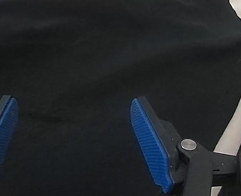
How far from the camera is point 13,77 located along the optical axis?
167 millimetres

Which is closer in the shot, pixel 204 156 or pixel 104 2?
pixel 204 156

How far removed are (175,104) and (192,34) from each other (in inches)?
4.50

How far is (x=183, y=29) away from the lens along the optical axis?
280 millimetres

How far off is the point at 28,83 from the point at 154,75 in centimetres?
12.4

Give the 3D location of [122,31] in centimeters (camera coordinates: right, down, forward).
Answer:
(0.3, -7.1, 23.4)

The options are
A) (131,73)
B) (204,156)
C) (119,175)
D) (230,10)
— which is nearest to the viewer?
(204,156)

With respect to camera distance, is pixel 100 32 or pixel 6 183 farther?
pixel 100 32

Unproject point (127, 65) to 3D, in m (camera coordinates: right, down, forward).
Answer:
(0.007, -0.031, 0.216)

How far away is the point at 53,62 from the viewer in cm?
18.7

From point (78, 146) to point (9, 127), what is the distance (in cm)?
8.3

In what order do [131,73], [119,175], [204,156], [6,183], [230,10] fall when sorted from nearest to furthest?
[204,156] → [6,183] → [119,175] → [131,73] → [230,10]

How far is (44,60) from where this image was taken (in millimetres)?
184

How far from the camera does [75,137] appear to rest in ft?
0.557

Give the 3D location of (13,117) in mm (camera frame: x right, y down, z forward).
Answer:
(-49, 11, 97)

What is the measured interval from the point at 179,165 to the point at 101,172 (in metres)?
0.101

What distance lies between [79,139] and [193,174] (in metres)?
0.117

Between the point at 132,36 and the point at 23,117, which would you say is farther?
the point at 132,36

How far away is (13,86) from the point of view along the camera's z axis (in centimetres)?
16.5

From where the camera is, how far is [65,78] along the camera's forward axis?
0.185 meters

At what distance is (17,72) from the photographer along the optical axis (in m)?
0.170

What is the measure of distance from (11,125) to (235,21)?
1.329 ft

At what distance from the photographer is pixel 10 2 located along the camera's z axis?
0.584ft
